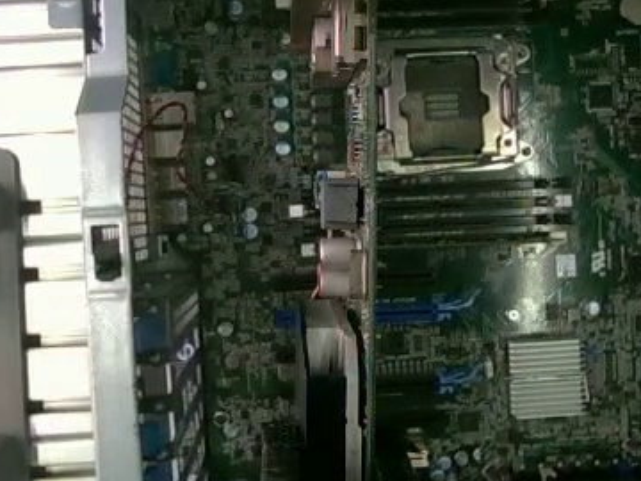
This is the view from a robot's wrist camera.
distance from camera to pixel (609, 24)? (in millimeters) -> 403mm
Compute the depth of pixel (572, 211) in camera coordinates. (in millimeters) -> 404mm
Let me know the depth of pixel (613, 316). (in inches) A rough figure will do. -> 16in
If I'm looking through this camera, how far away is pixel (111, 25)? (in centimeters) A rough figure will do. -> 26cm
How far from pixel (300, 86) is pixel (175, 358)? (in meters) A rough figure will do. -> 0.17m
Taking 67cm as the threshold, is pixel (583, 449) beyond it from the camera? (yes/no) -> No
